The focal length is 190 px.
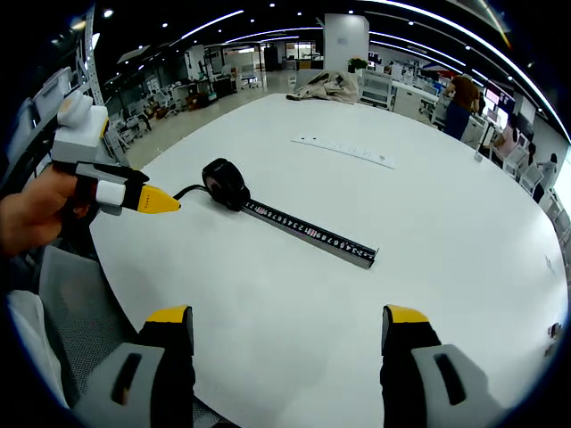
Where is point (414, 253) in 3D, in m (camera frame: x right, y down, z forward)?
(0.209, 0.056, 0.262)

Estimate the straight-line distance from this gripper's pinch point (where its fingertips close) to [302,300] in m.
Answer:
0.115

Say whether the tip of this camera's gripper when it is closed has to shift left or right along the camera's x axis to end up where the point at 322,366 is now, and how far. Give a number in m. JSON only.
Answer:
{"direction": "right", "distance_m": 0.036}

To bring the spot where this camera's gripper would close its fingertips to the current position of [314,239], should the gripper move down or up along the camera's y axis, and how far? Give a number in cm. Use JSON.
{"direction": "up", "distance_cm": 3.3}

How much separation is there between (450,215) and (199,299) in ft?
1.675

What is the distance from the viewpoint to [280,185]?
15.00 inches

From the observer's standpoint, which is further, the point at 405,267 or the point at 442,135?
the point at 442,135

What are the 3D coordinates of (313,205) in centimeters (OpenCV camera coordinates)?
(4.4, -2.6, 34.0)

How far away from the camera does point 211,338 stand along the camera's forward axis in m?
0.198

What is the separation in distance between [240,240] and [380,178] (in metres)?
0.325

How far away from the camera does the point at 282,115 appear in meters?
0.672

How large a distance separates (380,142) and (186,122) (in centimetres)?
386.2

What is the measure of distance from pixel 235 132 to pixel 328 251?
1.729ft

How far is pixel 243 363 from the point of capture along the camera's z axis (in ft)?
0.585

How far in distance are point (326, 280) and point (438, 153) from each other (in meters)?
0.629

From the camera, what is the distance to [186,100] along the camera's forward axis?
347.8 cm

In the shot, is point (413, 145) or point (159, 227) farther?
point (413, 145)

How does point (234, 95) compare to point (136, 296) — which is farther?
point (234, 95)

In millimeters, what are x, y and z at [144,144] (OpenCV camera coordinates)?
(-2886, -1519, 2717)

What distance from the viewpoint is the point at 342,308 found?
0.220m

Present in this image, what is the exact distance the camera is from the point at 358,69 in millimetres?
2433

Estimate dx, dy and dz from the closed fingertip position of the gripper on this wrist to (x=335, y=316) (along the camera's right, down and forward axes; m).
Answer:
(0.056, 0.062, 0.089)

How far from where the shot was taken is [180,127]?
2.863 meters

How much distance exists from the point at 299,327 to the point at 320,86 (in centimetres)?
116.8

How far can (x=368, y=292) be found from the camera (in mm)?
232

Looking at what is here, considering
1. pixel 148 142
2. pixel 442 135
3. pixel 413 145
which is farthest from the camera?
pixel 148 142

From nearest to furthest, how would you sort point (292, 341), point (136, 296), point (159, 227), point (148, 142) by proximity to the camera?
1. point (292, 341)
2. point (136, 296)
3. point (159, 227)
4. point (148, 142)
